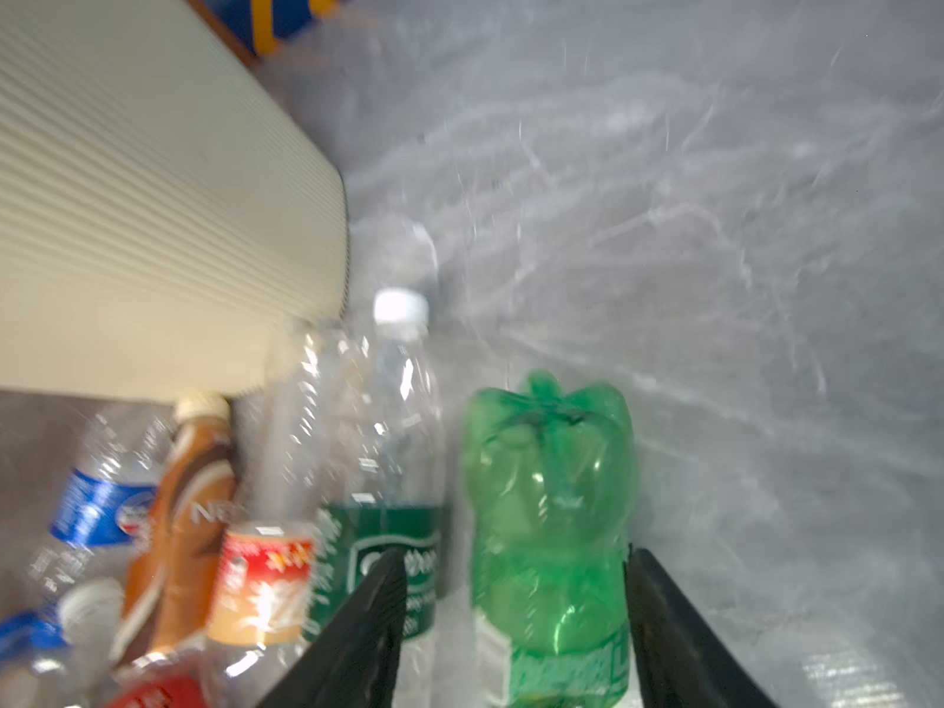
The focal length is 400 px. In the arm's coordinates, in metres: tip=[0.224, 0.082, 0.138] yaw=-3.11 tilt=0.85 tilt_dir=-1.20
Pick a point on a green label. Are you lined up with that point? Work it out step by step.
Green label: at (361, 532)
Spot straight below the gripper: (599, 523)
Offset right in the image ≈ -0.100 m
Offset up in the image ≈ -0.001 m
Image right, in the arm's axes = (cos(yaw), sin(yaw)) = (cos(-3.11), sin(-3.11)) = (-1.000, -0.032)
Image up, in the arm's axes = (-sin(yaw), cos(yaw)) = (0.032, -1.000)
Move = offset right × image right + offset up × image up = -0.100 × (-1.000, -0.032) + (-0.001) × (0.032, -1.000) = (0.100, 0.004) m
New position = tip + move = (0.224, 0.082) + (0.100, 0.004) = (0.324, 0.086) m
Length of the move = √(0.100² + 0.004²) = 0.100 m
Lined up (within 0.02 m)? 0.100 ≥ 0.02, so no
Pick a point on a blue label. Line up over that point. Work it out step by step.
Blue label: at (101, 512)
Spot straight below the gripper: (599, 523)
Offset right in the image ≈ -0.331 m
Offset up in the image ≈ 0.003 m
Image right, in the arm's axes = (cos(yaw), sin(yaw)) = (cos(-3.11), sin(-3.11)) = (-1.000, -0.032)
Image up, in the arm's axes = (-sin(yaw), cos(yaw)) = (0.032, -1.000)
Move = offset right × image right + offset up × image up = -0.331 × (-1.000, -0.032) + 0.003 × (0.032, -1.000) = (0.331, 0.008) m
New position = tip + move = (0.224, 0.082) + (0.331, 0.008) = (0.555, 0.090) m
Length of the move = √(0.331² + 0.008²) = 0.331 m
Lined up to begin with (within 0.02 m)? 0.331 ≥ 0.02, so no
